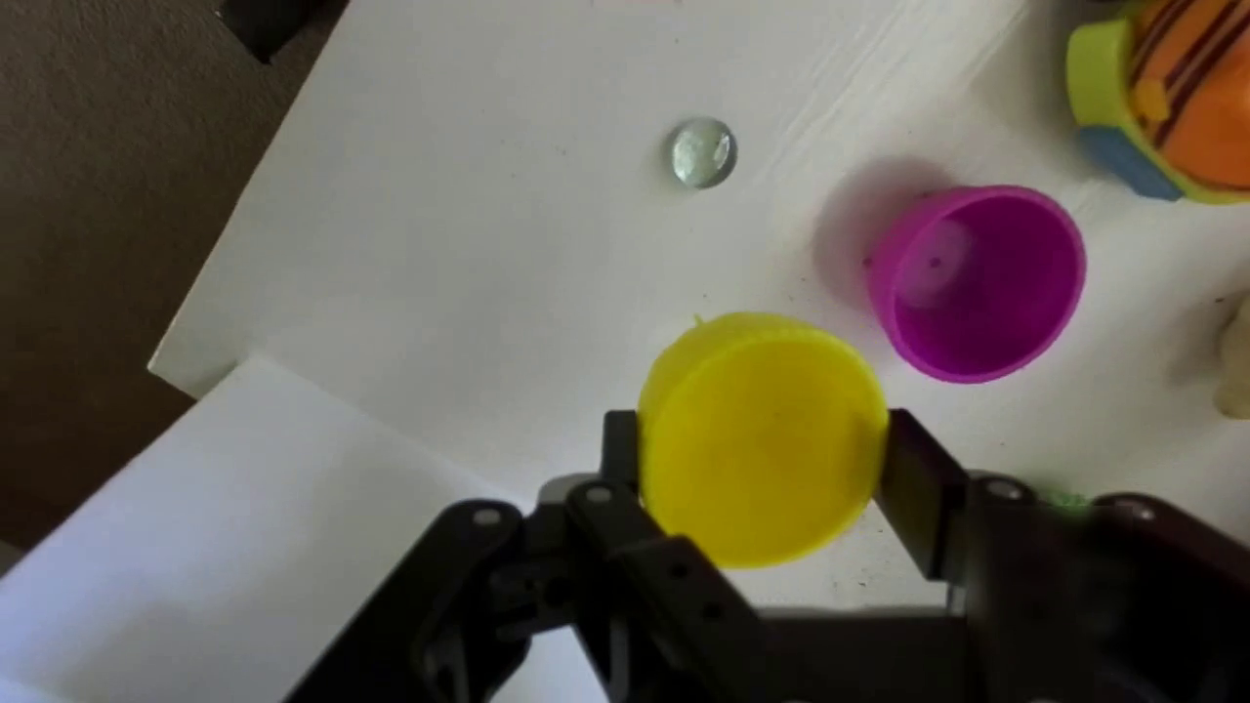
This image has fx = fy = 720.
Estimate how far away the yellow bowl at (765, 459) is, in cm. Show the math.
Real size ≈ 6.0 cm
Edges: (763, 312), (763, 566)
Size in pixels = 566 - 312 = 254 px
Distance from the camera = focal length × real size / size in pixels = 720 × 6.0 / 254 = 17.0 cm
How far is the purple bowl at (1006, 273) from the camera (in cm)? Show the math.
Real size ≈ 6.1 cm
Edges: (937, 192), (1024, 366)
Size in pixels = √((1024 - 937)² + (366 - 192)²) = 195 px
Distance from the camera = focal length × real size / size in pixels = 720 × 6.1 / 195 = 22.5 cm
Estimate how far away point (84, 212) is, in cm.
112.0
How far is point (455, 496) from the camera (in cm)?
25.1
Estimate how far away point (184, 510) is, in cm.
17.2
